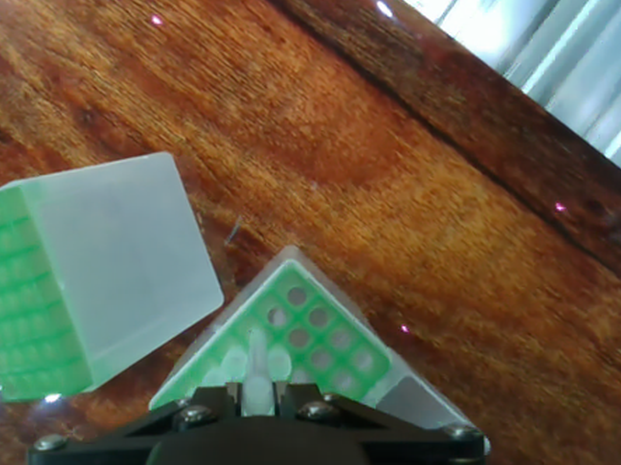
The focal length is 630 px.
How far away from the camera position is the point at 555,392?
515 mm

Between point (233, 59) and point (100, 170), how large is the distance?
0.15 m

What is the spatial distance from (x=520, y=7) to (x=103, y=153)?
1.111 ft

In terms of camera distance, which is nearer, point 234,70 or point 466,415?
point 234,70

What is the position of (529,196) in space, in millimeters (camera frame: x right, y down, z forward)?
(167, -28, 500)

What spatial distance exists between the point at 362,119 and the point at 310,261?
0.12 meters

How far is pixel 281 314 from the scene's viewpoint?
36.6 centimetres

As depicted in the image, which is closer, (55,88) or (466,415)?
(55,88)

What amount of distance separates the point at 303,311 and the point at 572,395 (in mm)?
269

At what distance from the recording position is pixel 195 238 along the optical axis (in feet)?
1.47

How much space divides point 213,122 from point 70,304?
0.635 ft

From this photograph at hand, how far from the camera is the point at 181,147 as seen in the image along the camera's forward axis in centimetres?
48.8

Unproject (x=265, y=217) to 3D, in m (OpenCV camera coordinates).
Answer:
(-0.035, -0.012, 0.495)

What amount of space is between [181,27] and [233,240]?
0.17 metres

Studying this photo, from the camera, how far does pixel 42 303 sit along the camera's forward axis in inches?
13.69

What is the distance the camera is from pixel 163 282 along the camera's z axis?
41.5 centimetres

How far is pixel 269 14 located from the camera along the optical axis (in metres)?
0.48

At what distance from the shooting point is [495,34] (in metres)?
0.49

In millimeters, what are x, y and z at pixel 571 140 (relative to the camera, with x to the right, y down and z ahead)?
(198, -70, 498)

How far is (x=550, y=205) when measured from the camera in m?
0.50
